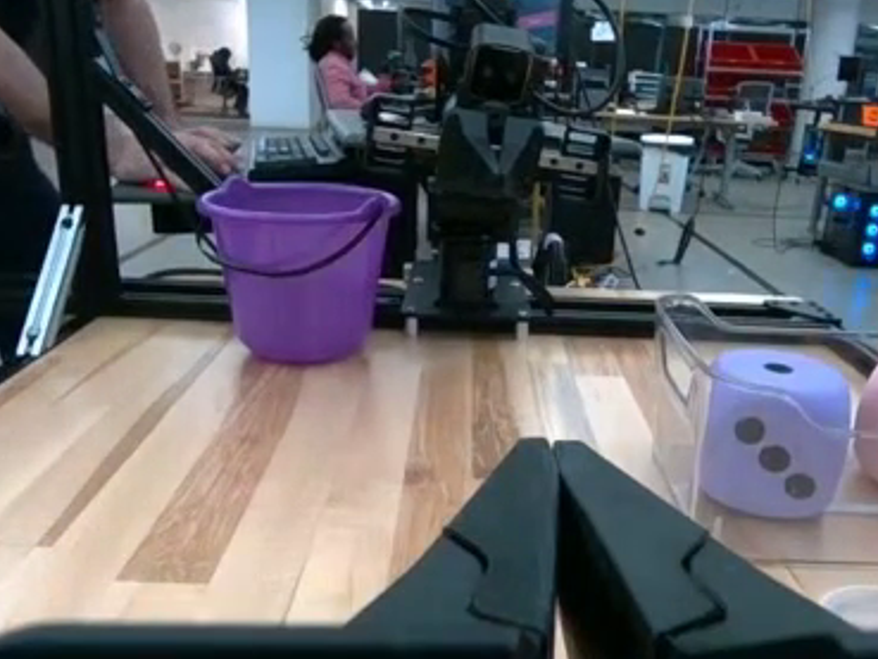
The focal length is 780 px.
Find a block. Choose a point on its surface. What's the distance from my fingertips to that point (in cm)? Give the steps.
Where the fingertips would meet: pixel (558, 472), depth ≈ 10.9 cm
Block: pixel (774, 441), depth ≈ 43.8 cm
Ahead = object depth − fingertip depth = 43.8 − 10.9 = 32.9 cm
Right of the fingertips ≈ 15.4 cm
Down from the fingertips ≈ 3.8 cm
Distance = √(ahead² + right² + down²) = √(32.9² + 15.4² + 3.8²) = 36.5 cm
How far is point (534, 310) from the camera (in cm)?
78.7
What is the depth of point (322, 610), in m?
0.370
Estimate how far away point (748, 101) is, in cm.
515.5
